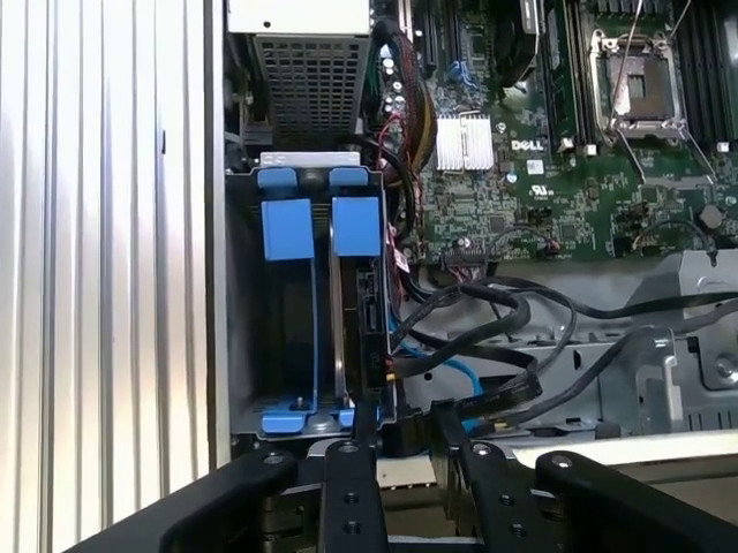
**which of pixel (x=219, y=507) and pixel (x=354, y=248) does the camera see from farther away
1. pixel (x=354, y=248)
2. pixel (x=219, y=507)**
1. pixel (x=354, y=248)

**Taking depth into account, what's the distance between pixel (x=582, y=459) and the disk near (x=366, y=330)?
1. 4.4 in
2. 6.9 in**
1. 4.4 in

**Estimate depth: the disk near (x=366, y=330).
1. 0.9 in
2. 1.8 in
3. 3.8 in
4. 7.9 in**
4. 7.9 in

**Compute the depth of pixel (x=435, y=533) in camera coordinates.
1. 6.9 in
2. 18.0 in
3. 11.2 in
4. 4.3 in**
1. 6.9 in

